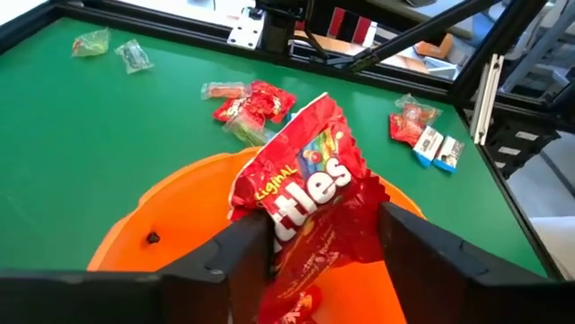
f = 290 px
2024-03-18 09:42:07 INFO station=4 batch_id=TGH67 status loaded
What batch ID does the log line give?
TGH67
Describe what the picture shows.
Dark gripper fingers hold a red candy packet above an orange container, with more small wrapped items scattered on a green surface behind it.
depth from camera for point (95, 74)
Approx. 16 inches.
So how far away from us is the shiny red candy packet @ (301, 188) in this picture?
Approx. 4 inches.
In terms of distance from the camera, does point (364, 238) exceed point (552, 59)? (yes/no)
No.
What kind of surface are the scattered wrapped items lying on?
A flat green surface
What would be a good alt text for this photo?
A robot gripper holds a red Skittles packet over an orange container.
